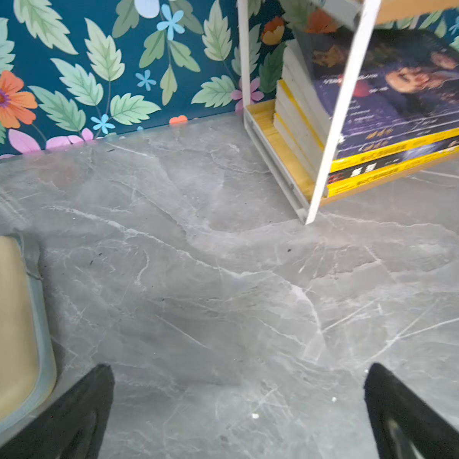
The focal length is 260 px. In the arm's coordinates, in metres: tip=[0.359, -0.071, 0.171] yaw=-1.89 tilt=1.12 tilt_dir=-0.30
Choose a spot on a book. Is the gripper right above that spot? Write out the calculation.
Book: at (422, 88)
Going straight down, the gripper lands at: (245, 416)
Error right in the picture: about 0.206 m
Error up in the picture: about 0.275 m
Picture right, in the arm's axes = (cos(yaw), sin(yaw)) = (cos(-1.89), sin(-1.89)) = (-0.314, -0.949)
Picture up, in the arm's axes = (-sin(yaw), cos(yaw)) = (0.949, -0.314)
Move = error right * picture right + error up * picture up = 0.206 * (-0.314, -0.949) + 0.275 * (0.949, -0.314) = (0.196, -0.282) m
Goal = tip + move = (0.359, -0.071) + (0.196, -0.282) = (0.555, -0.353) m
Length of the move = sqrt(0.196^2 + (-0.282)^2) = 0.343 m
Lined up (within 0.02 m)? 0.343 >= 0.02, so no
